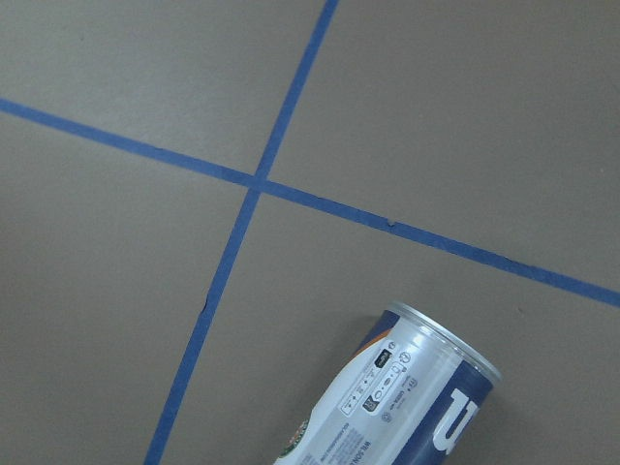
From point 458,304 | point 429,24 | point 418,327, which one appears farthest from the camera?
point 429,24

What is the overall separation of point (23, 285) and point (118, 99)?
0.158 metres

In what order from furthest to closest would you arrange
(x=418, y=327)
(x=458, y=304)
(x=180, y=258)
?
(x=180, y=258) > (x=458, y=304) > (x=418, y=327)

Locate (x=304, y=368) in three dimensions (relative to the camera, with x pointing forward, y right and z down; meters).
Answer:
(0.303, -0.004, 0.090)

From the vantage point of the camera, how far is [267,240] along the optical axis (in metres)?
0.323

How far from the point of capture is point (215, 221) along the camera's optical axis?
1.078 ft

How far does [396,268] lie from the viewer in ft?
1.020

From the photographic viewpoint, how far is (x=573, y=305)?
0.297 m

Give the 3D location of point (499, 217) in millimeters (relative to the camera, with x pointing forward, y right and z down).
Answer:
(312, 132, -12)

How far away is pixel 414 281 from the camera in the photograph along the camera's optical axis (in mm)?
308

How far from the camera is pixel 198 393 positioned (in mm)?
305

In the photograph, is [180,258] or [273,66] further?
[273,66]

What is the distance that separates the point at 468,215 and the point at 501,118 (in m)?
0.078

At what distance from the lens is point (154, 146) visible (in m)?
0.344

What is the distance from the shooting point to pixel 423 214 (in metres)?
0.317

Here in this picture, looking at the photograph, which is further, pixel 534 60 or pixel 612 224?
pixel 534 60

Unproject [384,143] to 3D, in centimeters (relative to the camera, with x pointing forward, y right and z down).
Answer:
(33.1, 5.4, -6.7)

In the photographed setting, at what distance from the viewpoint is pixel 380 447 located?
221 mm

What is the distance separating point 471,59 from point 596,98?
9.3 centimetres

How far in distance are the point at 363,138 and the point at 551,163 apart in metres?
0.134

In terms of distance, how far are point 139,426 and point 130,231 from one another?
13.7 cm

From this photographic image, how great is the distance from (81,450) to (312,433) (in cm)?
17.5
